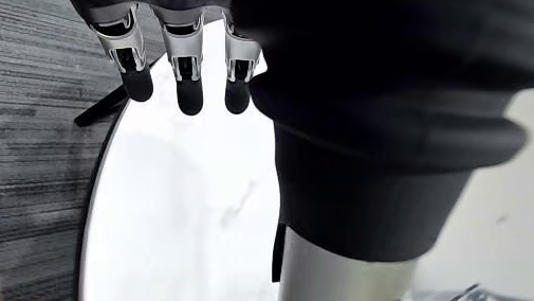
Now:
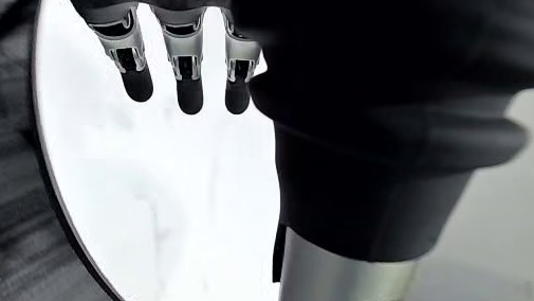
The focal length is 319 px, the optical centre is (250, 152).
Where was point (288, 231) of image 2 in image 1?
on the gripper
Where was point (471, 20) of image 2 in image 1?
on the gripper
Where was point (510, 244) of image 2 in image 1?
out of view
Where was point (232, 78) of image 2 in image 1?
on the gripper
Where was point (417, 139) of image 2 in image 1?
on the gripper
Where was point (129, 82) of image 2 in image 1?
on the gripper
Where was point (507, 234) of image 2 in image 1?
out of view
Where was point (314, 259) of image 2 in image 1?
on the gripper
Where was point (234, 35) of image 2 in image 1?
on the gripper
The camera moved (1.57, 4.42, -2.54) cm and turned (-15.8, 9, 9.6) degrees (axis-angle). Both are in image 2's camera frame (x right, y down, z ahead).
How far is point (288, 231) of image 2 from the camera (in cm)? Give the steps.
Match in image 1: it moves with the camera, so can't triangulate
Estimated depth ≈ 7.7 cm
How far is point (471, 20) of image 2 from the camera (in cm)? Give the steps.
Match in image 1: it moves with the camera, so can't triangulate
Estimated depth ≈ 5.0 cm
